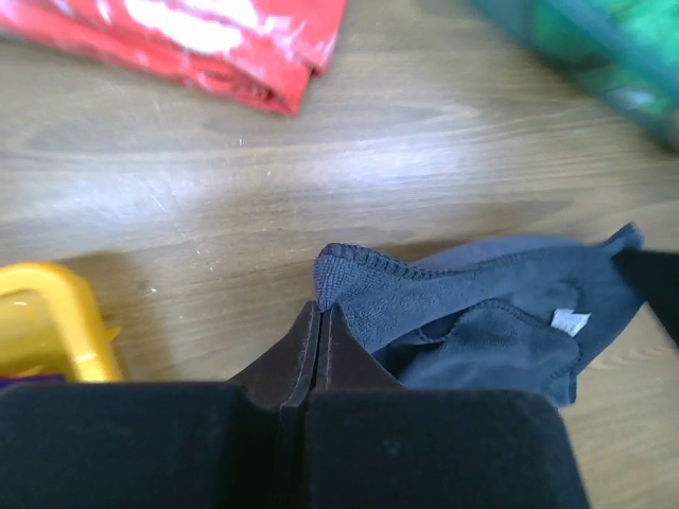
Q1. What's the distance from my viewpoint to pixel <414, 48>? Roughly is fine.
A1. That's 27 cm.

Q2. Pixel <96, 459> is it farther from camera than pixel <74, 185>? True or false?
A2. false

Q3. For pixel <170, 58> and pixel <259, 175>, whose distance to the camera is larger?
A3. Pixel <259, 175>, by depth.

